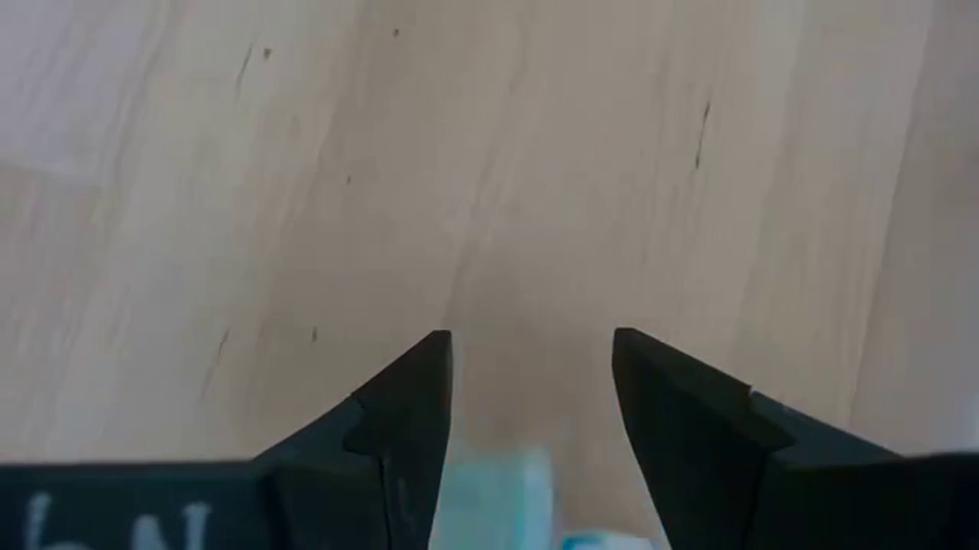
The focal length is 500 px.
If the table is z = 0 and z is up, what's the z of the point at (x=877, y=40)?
About 0 mm.
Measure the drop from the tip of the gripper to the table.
About 39 mm.
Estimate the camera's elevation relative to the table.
About 146 mm.
